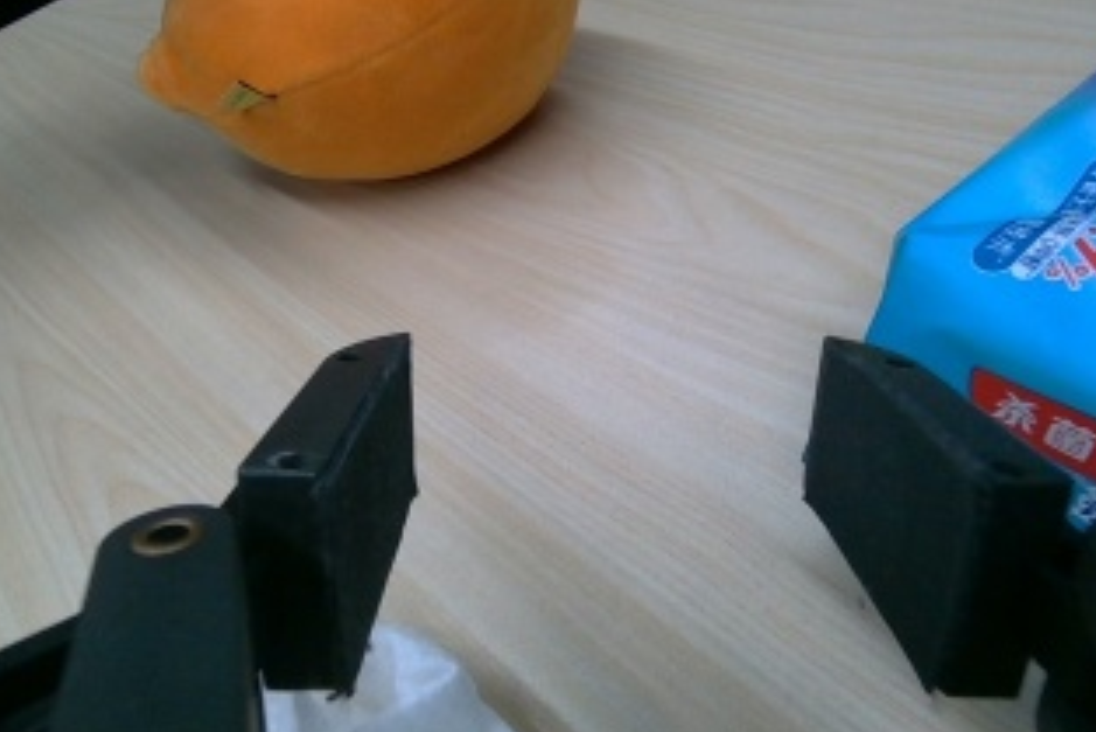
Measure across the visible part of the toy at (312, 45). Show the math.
Physical size ≈ 13.8 cm
Endpoints: (152, 45), (565, 45)
Apparent size = 565 - 152 = 413 px
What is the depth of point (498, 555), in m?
0.174
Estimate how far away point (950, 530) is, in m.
0.072
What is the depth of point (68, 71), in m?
0.435
